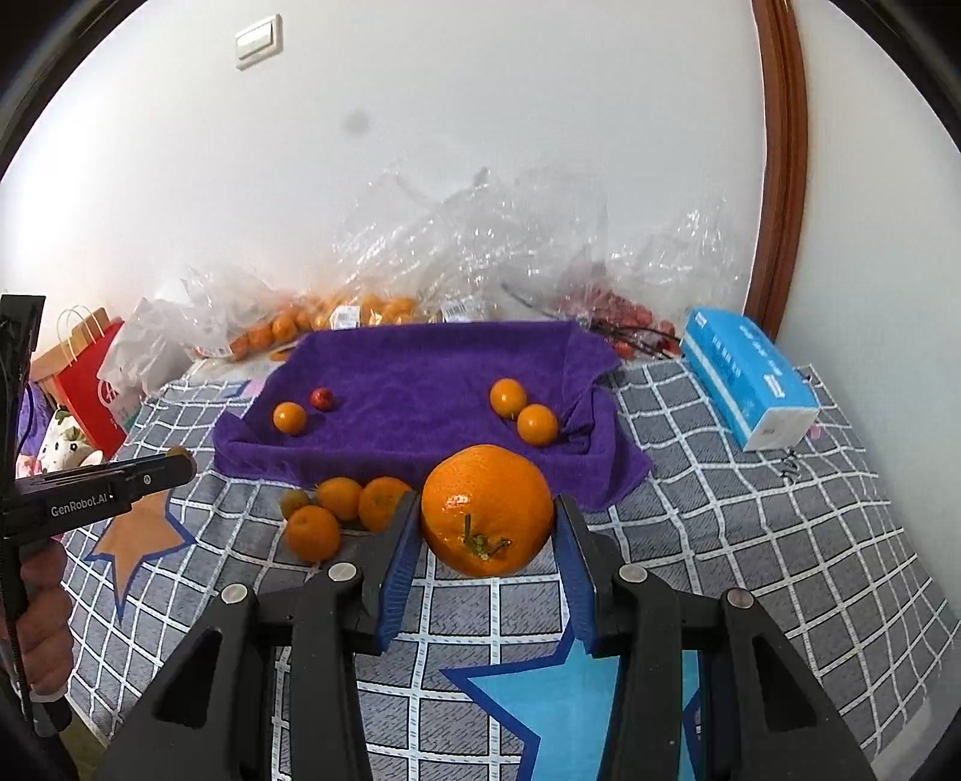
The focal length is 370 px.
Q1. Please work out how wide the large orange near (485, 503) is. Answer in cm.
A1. About 3.9 centimeters across.

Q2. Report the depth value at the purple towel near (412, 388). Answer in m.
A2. Estimated at 0.375 meters.

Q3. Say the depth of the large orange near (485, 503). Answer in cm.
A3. It's roughly 10.0 centimeters from the lens.

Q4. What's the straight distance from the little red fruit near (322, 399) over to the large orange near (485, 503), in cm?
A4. About 29.6 centimeters, straight-line.

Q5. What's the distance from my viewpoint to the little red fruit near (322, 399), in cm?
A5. Depth: 34.4 centimeters.

